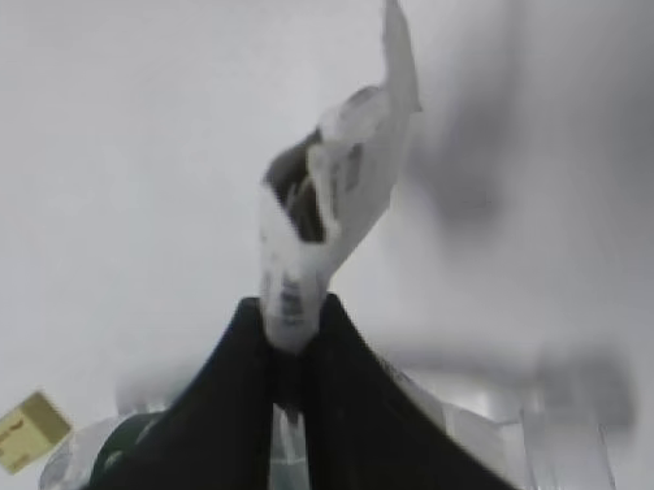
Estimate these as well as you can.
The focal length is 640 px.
depth reading for the point at (577, 82)	16.5 cm.
viewer distance to the point at (596, 46)	16.0 cm.
farther item, the point at (65, 203) vs the point at (342, 42)	The point at (65, 203).
straight-line distance the point at (596, 46) to the point at (577, 82)	1.0 cm.
